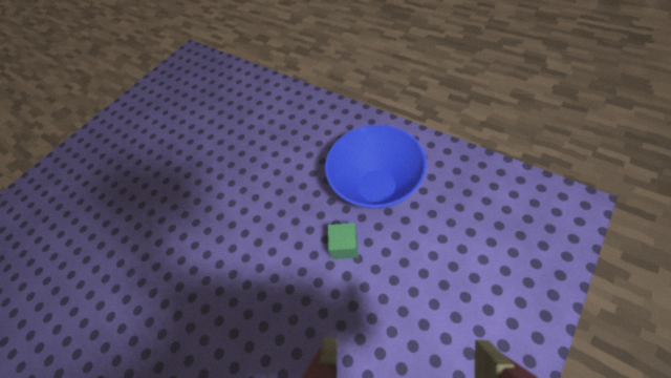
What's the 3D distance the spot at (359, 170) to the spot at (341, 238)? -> 0.108 meters
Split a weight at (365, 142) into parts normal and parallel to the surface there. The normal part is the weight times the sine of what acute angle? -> 30°
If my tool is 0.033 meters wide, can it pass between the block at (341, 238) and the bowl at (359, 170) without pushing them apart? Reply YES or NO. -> NO
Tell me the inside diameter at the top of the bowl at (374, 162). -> 0.114 meters
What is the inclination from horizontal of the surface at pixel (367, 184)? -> 0°
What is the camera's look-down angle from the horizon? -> 58°
